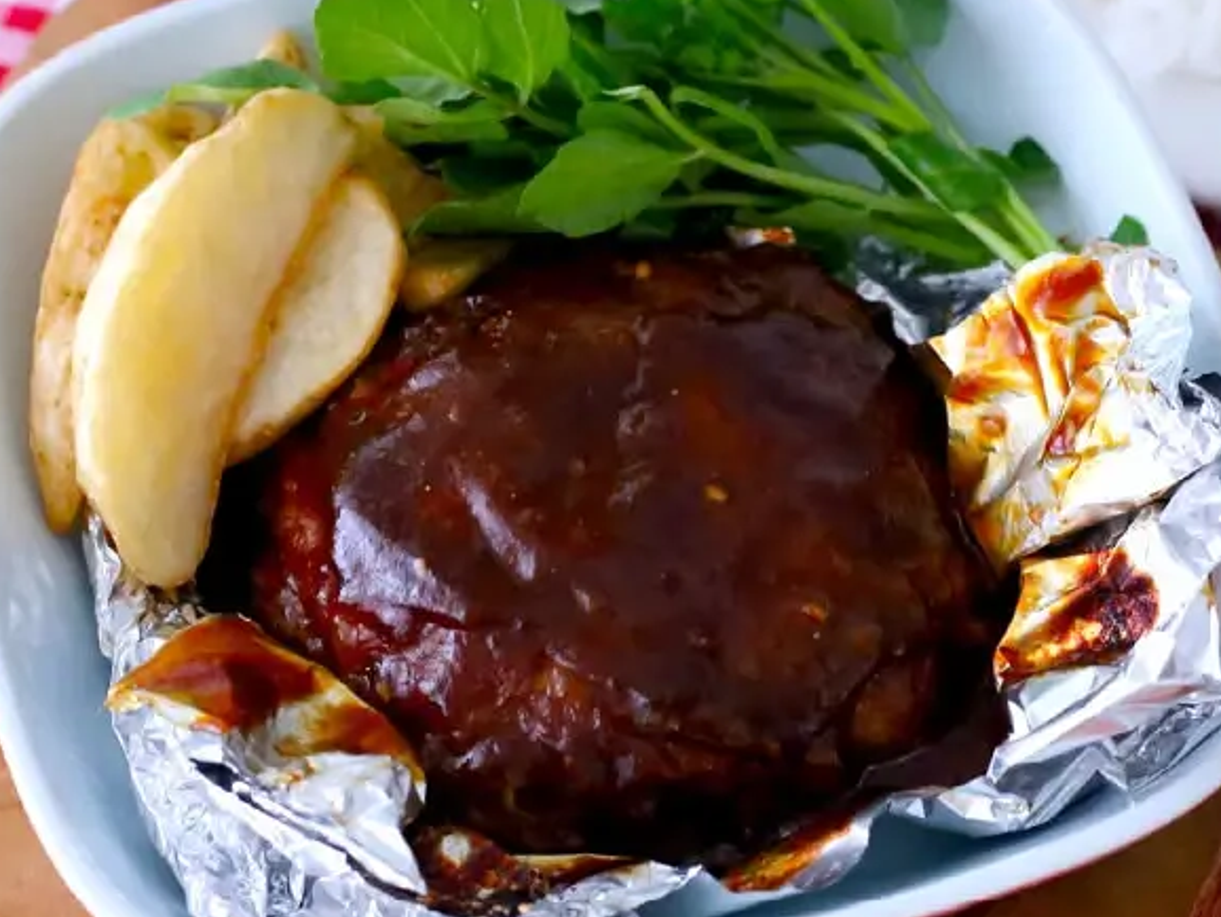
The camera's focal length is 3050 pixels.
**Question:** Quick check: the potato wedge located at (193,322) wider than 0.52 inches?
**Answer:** yes

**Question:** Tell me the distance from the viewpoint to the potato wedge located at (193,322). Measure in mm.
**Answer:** 426

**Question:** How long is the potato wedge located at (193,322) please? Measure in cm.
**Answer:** 6.8

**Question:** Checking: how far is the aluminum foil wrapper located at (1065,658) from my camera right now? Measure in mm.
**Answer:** 417

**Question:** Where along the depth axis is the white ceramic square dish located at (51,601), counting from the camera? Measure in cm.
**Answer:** 43.5

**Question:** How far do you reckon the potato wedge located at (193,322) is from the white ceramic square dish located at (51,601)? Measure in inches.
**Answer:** 1.8

